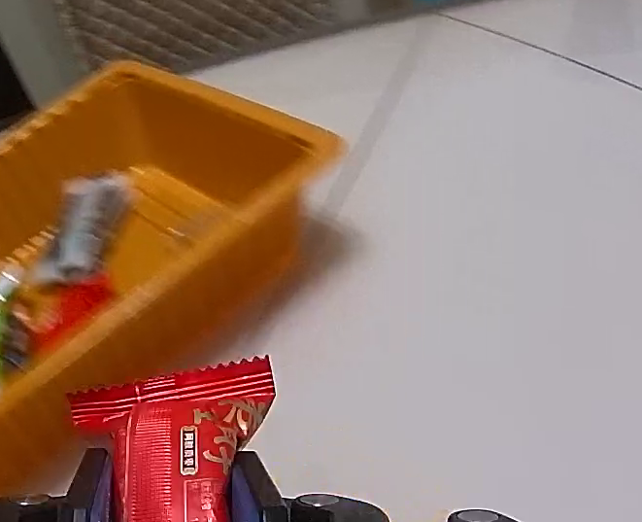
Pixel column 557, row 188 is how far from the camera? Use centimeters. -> 39.6 centimeters
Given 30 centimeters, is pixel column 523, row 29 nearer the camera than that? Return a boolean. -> False
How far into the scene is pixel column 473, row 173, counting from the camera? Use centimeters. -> 41.8 centimeters
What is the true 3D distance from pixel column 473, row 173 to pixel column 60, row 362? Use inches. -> 10.1 inches
